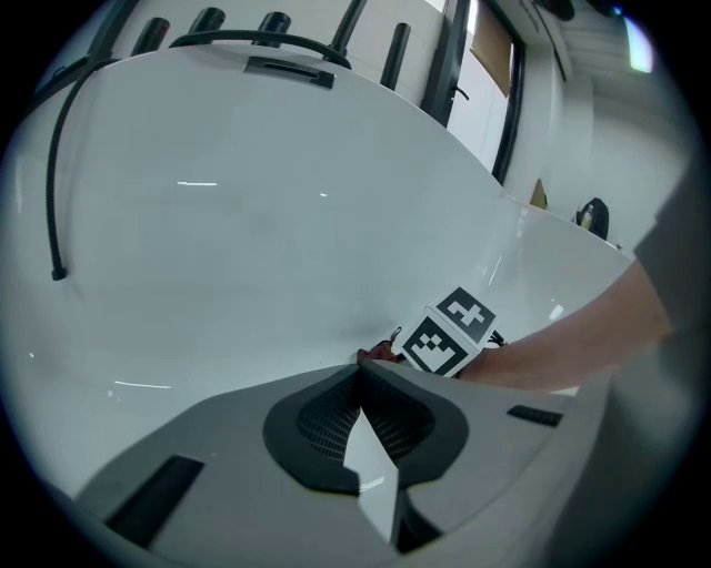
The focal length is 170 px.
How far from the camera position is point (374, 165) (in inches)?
8.00

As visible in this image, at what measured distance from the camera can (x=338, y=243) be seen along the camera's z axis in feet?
0.728

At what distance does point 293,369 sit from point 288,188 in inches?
10.83

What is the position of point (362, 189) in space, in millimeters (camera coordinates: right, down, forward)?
(9, -127, 209)

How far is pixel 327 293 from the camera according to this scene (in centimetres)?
24.1

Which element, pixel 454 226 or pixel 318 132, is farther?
pixel 454 226

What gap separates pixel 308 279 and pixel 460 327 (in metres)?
0.184

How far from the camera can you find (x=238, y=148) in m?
0.127

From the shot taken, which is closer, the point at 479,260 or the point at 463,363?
the point at 463,363

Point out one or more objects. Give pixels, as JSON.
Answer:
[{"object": "black hose", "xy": [51, 188]}]

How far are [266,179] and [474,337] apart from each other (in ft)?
0.852

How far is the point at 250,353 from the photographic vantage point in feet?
0.694

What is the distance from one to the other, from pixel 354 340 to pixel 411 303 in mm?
146

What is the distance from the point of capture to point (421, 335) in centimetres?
15.8

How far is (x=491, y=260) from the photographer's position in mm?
504

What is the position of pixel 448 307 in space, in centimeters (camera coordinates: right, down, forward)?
(8.8, 2.4, 14.8)

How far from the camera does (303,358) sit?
0.260 meters

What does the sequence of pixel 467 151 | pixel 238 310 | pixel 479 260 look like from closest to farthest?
1. pixel 238 310
2. pixel 467 151
3. pixel 479 260
